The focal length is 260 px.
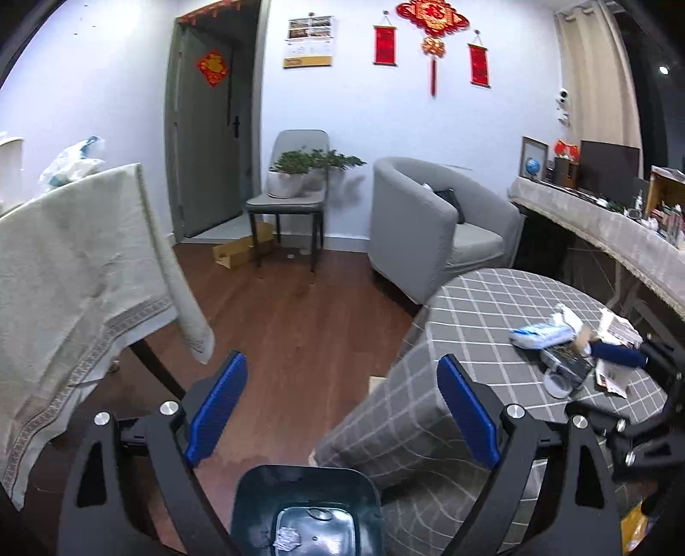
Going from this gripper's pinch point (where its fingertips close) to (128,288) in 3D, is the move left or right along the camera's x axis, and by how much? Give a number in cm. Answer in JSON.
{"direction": "left", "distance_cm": 33.9}

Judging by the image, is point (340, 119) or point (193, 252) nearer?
point (340, 119)

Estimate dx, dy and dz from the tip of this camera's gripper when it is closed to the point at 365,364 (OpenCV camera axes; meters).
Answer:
(0.091, 0.259, 0.797)

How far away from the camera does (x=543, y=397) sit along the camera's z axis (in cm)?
19.2

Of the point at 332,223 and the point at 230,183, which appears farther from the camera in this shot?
the point at 230,183

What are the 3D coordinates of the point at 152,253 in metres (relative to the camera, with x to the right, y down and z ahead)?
(-0.317, -0.051, 0.360)

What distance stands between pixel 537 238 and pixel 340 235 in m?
1.343

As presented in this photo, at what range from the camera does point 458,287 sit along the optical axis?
38.5 centimetres

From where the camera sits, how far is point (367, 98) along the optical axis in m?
1.313

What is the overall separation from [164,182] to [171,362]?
158.4 cm

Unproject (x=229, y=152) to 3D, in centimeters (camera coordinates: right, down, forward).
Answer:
(-109.0, -128.9, 218.8)

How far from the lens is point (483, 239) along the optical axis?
1110 millimetres

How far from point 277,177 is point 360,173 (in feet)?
1.841

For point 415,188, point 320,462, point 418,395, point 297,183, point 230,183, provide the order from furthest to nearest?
point 230,183, point 297,183, point 415,188, point 320,462, point 418,395

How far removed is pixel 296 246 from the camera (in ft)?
5.987

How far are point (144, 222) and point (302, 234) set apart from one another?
57.96 inches

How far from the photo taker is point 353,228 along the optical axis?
1742 mm

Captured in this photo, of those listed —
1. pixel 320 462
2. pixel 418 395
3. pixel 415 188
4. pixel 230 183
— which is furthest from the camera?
pixel 230 183

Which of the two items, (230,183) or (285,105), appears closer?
(285,105)

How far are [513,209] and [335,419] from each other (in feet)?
4.203

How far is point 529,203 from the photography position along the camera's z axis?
1.264 metres

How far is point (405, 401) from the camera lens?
262mm

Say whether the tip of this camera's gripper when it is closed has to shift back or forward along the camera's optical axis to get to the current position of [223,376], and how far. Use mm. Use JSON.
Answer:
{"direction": "back", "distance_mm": 42}

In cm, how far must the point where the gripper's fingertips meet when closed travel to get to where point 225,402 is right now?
6.3

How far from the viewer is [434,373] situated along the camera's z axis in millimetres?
240

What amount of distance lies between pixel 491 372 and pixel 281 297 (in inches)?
44.92

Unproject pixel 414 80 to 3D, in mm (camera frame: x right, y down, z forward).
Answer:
(456, -1248, 1212)
